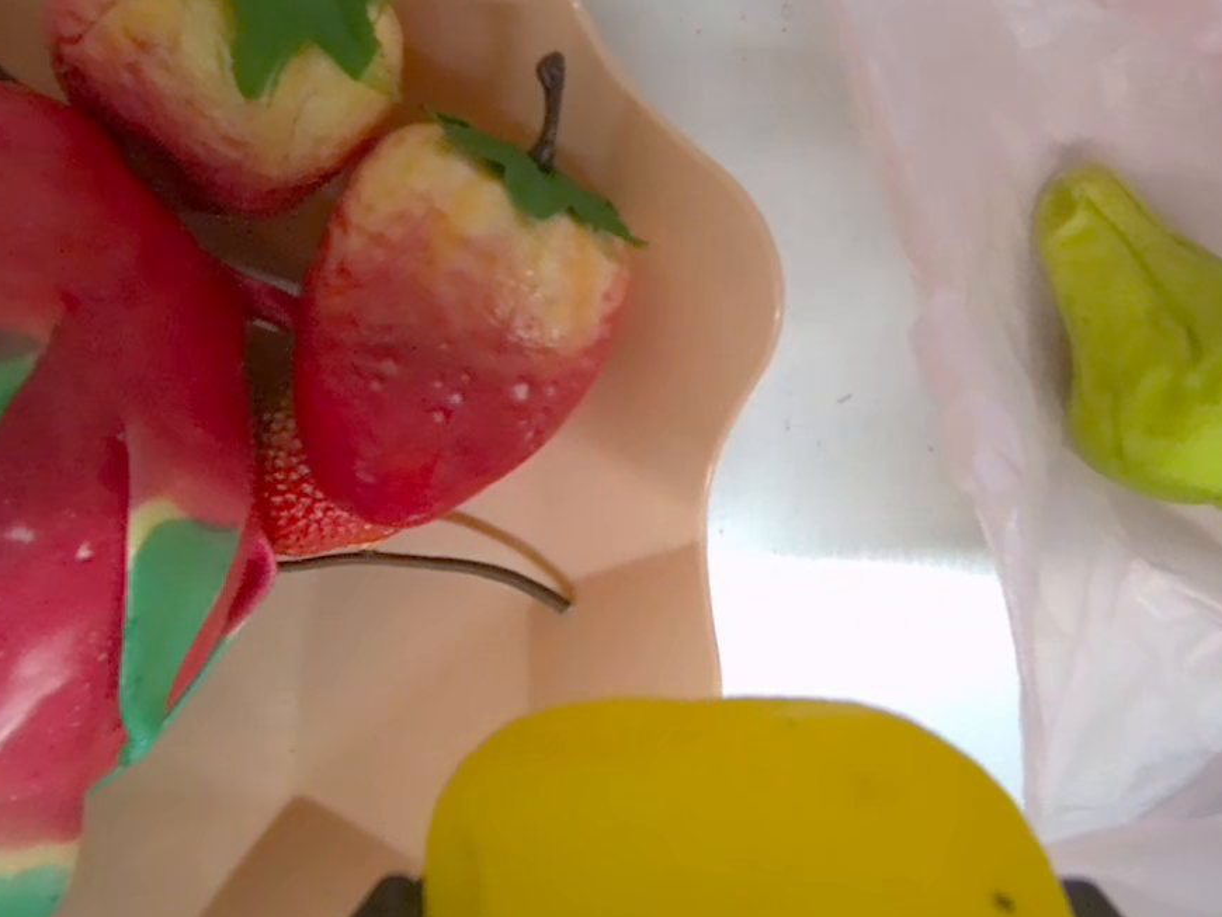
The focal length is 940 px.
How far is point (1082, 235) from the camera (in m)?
0.257
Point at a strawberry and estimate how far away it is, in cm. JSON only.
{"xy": [461, 302], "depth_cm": 15.8}
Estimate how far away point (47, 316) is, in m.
0.132
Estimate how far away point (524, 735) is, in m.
0.084
